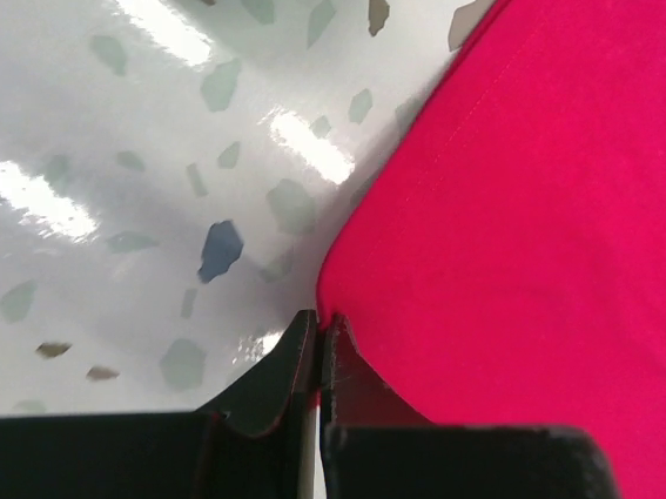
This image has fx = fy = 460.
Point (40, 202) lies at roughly 135 mm from the camera.
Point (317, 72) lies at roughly 144 mm from the camera.
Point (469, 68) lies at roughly 154 mm from the camera.
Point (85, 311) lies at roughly 145 mm from the camera.
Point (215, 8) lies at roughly 133 mm from the camera.
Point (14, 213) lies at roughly 134 mm from the camera.
